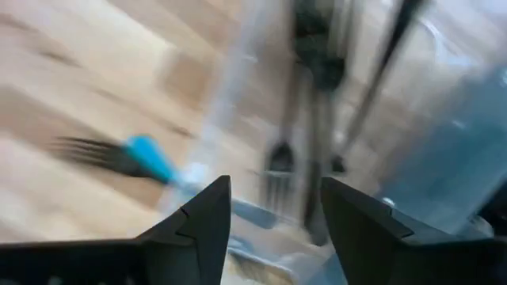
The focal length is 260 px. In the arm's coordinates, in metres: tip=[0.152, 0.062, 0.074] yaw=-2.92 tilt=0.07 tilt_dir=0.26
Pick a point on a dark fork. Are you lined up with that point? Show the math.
Dark fork: at (104, 154)
Spot straight below the gripper: (280, 124)
Error right in the picture ≈ -0.140 m
Error up in the picture ≈ -0.026 m
Picture right, in the arm's axes = (cos(yaw), sin(yaw)) = (cos(-2.92), sin(-2.92)) = (-0.976, -0.220)
Picture up, in the arm's axes = (-sin(yaw), cos(yaw)) = (0.220, -0.976)
Move = error right · picture right + error up · picture up = -0.140 · (-0.976, -0.220) + (-0.026) · (0.220, -0.976) = (0.131, 0.056) m
New position = tip + move = (0.152, 0.062) + (0.131, 0.056) = (0.283, 0.118) m
Distance to move = √(0.131² + 0.056²) = 0.142 m
Lined up (within 0.02 m)? 0.142 ≥ 0.02, so no
